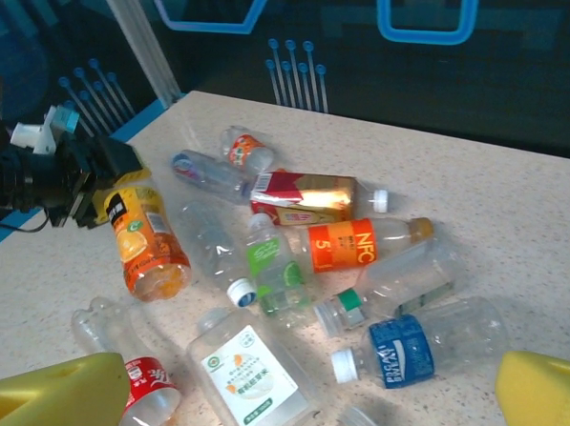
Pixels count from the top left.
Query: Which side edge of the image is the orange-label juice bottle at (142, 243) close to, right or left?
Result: left
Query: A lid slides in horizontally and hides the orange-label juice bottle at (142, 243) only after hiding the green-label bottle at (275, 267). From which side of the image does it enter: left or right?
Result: right
